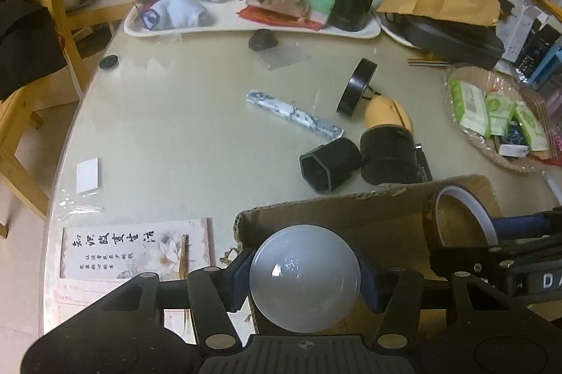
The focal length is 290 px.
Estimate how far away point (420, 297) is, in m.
0.081
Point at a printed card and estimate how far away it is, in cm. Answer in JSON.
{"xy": [132, 249], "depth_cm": 22.3}
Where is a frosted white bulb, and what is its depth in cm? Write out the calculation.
Location: (305, 278)
Opposite edges: (263, 315), (347, 243)
Size in pixels = √((347 − 263)² + (315 − 243)²) = 111 px
Actual size ≈ 5.1 cm
Depth = focal length × actual size / size in pixels = 290 × 5.1 / 111 = 13.3 cm
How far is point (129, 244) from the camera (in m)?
0.224
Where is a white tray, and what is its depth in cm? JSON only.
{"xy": [220, 24], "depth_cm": 38.4}
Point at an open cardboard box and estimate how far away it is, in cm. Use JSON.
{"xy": [347, 210], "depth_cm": 22.5}
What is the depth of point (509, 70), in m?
0.508
